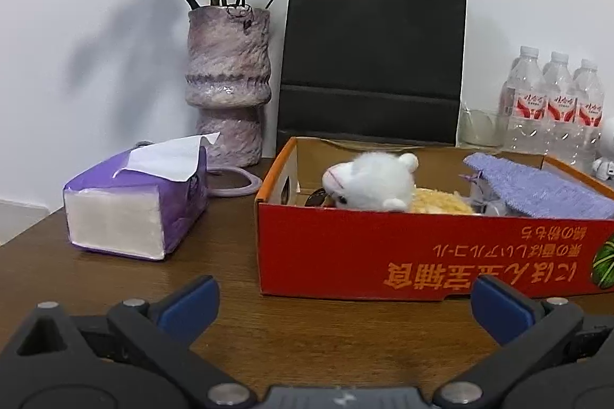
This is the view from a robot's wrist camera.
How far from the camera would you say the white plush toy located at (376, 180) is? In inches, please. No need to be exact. I'd estimate 10 in.
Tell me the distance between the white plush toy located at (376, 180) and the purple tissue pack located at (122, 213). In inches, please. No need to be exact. Roughly 8 in.
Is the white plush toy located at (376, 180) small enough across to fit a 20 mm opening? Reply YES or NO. NO
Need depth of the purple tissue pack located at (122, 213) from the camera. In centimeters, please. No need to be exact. Estimated at 29 cm.
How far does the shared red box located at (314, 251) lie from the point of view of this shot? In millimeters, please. Close to 261 mm.
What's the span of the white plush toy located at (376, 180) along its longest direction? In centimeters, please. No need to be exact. Estimated 6 cm.
